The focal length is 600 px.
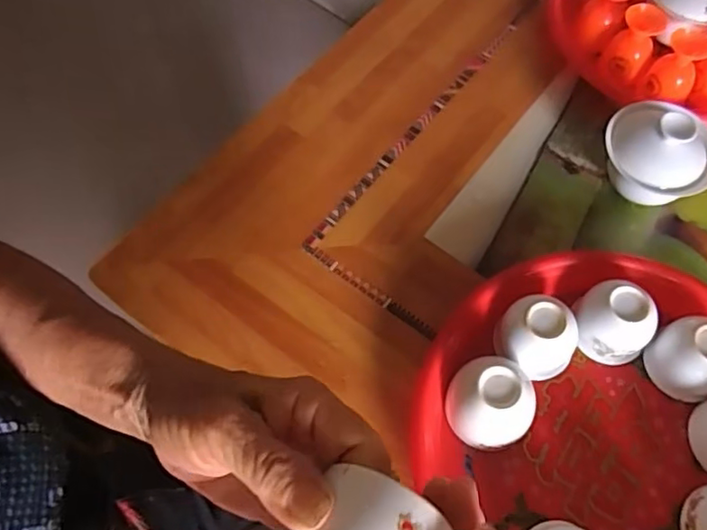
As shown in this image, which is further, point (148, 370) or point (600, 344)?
point (600, 344)

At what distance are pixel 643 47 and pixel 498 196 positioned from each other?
0.188 metres

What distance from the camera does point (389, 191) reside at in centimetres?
47.7

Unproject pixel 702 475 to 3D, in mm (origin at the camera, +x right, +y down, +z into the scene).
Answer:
(224, 135, 374)

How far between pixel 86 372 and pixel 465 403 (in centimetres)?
20.6

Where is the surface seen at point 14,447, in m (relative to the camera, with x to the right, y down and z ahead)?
(-0.161, 0.087, 0.299)

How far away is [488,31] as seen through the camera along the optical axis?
547 mm

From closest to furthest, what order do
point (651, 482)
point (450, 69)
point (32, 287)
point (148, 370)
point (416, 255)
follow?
point (148, 370) → point (32, 287) → point (651, 482) → point (416, 255) → point (450, 69)

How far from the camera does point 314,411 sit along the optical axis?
0.246 metres

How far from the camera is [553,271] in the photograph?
414 millimetres

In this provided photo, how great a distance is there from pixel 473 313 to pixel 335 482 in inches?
8.06

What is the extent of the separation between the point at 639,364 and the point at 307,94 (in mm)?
340

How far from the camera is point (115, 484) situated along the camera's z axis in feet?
1.257

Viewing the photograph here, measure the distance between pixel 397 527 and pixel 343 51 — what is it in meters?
0.438

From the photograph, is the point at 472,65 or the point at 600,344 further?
the point at 472,65

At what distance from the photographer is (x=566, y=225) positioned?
458 mm

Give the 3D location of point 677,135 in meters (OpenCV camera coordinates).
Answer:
(0.225, -0.090, 0.398)

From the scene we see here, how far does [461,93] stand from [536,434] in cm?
29.6

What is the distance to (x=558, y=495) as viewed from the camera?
14.69 inches

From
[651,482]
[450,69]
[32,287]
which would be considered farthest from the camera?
[450,69]

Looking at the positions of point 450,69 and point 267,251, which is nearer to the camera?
point 267,251

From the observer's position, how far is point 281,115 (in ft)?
1.663

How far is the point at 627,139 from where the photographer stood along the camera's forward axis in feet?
1.401
